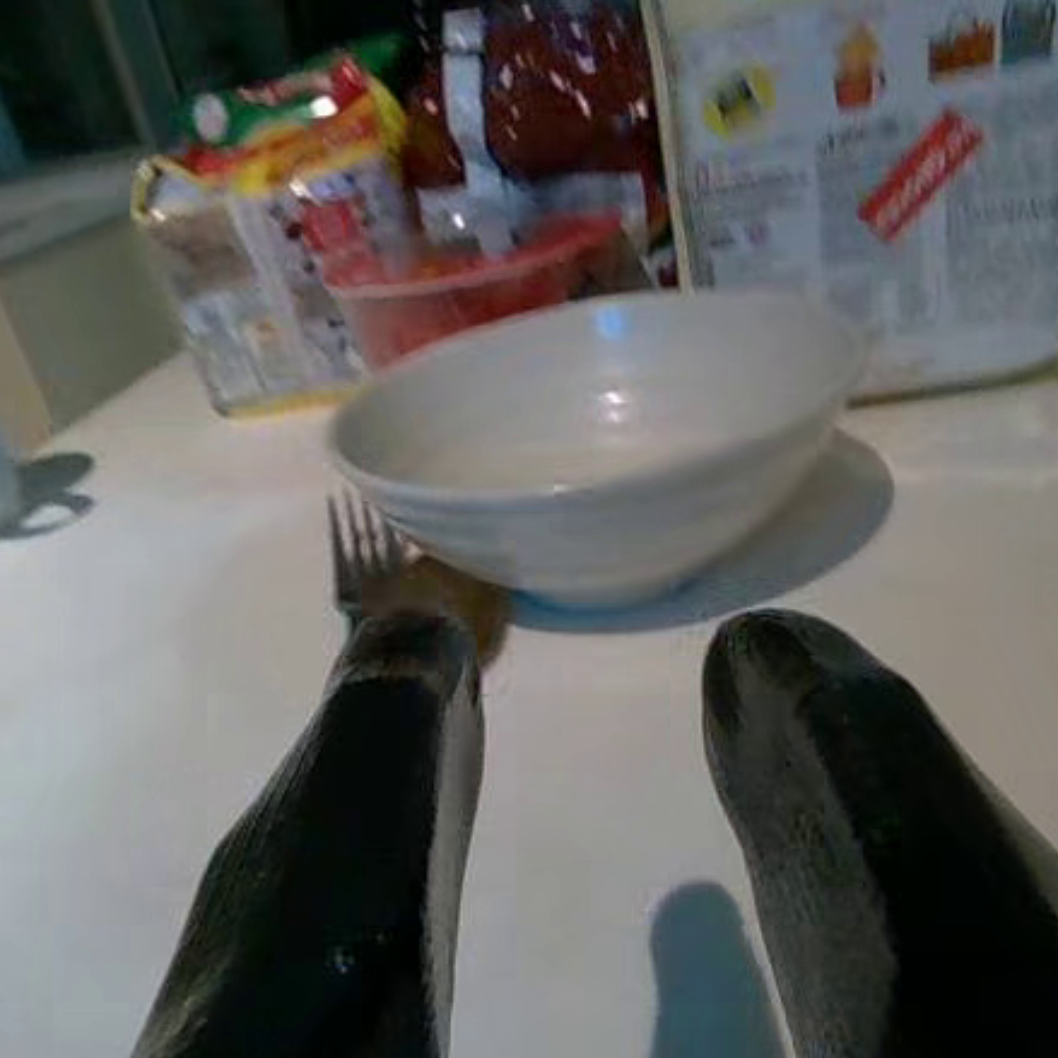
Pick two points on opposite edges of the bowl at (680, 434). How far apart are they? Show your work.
Actual span ≈ 12.1 cm
Edge pixels: (380, 505), (847, 395)
Span in the image = sqrt((847 - 380)^2 + (505 - 395)^2) = 480 px
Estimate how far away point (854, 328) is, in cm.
27.3
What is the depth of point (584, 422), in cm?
33.9
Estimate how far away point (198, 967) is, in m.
0.061
